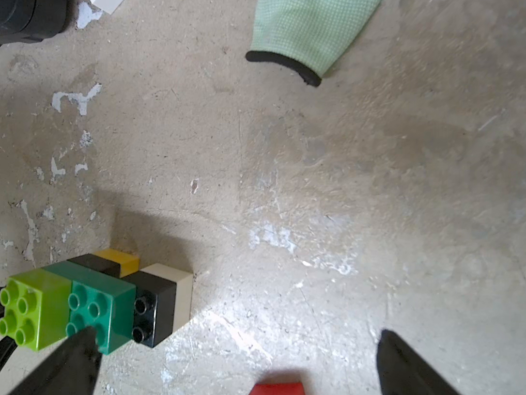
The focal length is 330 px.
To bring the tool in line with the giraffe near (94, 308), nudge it left.
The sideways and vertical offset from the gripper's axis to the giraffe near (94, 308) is 7.5 centimeters left and 5.7 centimeters down.
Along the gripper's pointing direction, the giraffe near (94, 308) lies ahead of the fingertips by 6.4 centimeters.
